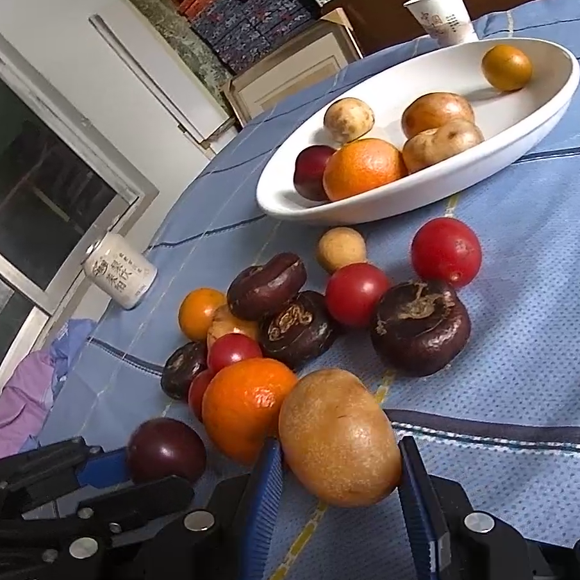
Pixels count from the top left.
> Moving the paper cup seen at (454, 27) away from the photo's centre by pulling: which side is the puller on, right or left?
right
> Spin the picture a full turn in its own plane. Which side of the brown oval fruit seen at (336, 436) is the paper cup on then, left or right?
right
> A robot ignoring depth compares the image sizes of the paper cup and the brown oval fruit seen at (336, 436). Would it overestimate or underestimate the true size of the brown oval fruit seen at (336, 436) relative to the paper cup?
overestimate
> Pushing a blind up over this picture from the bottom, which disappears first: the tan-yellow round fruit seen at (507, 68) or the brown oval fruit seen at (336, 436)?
the brown oval fruit
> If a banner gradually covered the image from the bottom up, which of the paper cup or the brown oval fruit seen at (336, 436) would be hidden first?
the brown oval fruit
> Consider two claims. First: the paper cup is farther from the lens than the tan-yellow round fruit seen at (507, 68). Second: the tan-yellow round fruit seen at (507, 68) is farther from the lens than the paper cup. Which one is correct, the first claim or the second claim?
the first claim
